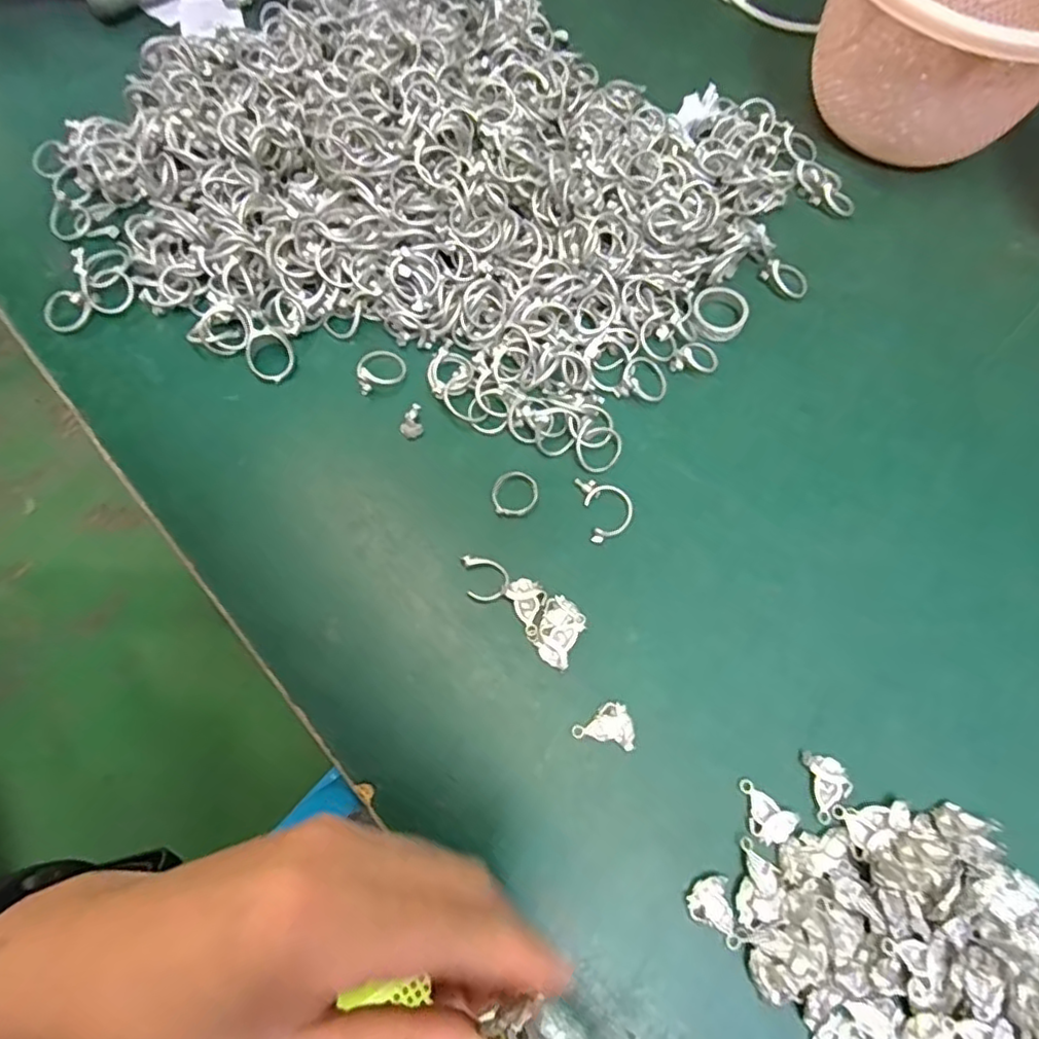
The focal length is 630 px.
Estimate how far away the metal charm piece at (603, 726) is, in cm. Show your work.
Edge pixels: (571, 730), (635, 730)
Real size: about 2.5 cm
Size in the image = 635 - 571 = 64 px
Distance = focal length * real size / size in the image = 630 * 2.5 / 64 = 24.6 cm
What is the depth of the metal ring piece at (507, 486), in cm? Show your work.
Edge pixels: (490, 494), (539, 494)
Real size: about 2.1 cm
Size in the image = 539 - 490 = 49 px
Distance = focal length * real size / size in the image = 630 * 2.1 / 49 = 27.0 cm
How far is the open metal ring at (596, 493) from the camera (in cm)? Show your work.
Edge pixels: (581, 479), (599, 545)
Real size: about 3.0 cm
Size in the image = sqrt((599 - 581)^2 + (545 - 479)^2) = 68 px
Distance = focal length * real size / size in the image = 630 * 3.0 / 68 = 27.8 cm
